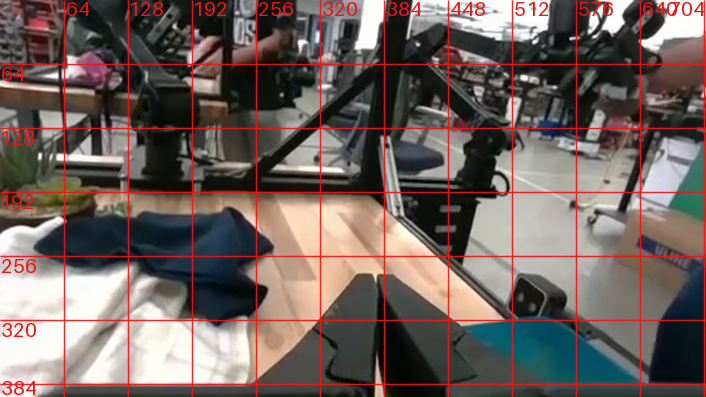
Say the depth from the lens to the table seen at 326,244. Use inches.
23.5 in
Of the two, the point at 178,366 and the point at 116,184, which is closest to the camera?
the point at 178,366
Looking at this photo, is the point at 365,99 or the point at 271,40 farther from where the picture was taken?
the point at 271,40
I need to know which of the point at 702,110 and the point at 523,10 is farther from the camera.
the point at 523,10
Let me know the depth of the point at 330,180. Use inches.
33.2 in
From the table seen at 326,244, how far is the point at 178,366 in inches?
11.6 in
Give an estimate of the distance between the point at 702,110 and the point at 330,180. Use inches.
143.5 in
